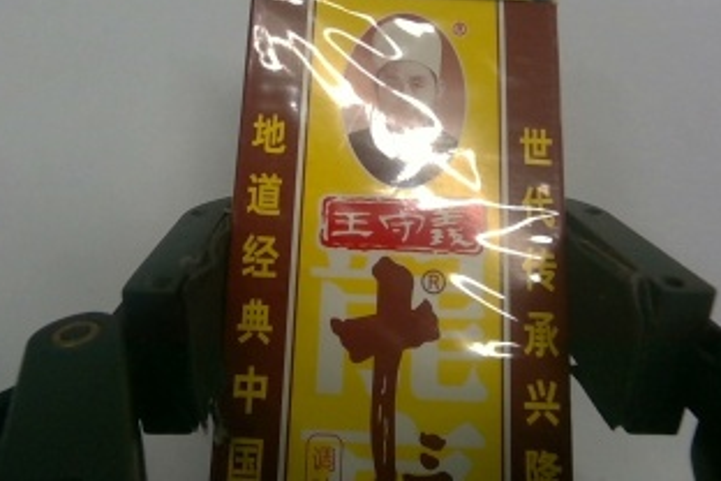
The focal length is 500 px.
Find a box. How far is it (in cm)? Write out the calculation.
Location: (396, 327)
Opposite edges: (234, 222), (560, 222)
Size in pixels = 560 - 234 = 326 px
Actual size: about 5.4 cm
Depth = focal length * actual size / size in pixels = 500 * 5.4 / 326 = 8.3 cm
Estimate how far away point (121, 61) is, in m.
0.152
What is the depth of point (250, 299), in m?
0.081
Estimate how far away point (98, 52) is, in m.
0.153
